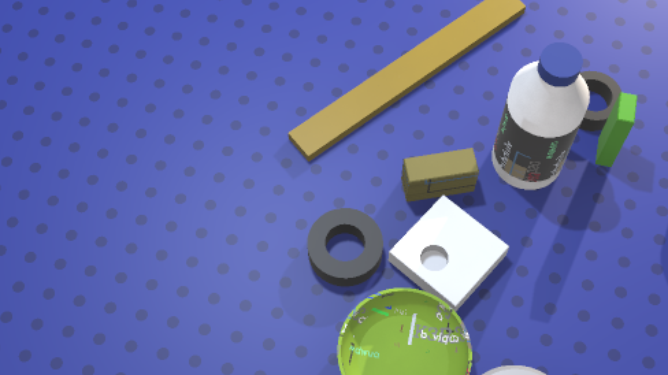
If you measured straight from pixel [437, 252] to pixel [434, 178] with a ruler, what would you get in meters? ~0.06 m
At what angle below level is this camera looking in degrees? ~64°
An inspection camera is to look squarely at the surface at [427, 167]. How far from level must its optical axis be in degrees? ~90°
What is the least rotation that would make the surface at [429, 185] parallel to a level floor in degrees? ~89°
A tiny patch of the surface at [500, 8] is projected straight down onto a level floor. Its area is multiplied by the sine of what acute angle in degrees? ~90°
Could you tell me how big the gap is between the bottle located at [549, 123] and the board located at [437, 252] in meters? ~0.05 m
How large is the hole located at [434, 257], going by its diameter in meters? ~0.02 m
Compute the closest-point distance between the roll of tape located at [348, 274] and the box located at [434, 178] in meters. ~0.04 m
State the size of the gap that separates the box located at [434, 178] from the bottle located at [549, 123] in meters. ~0.02 m
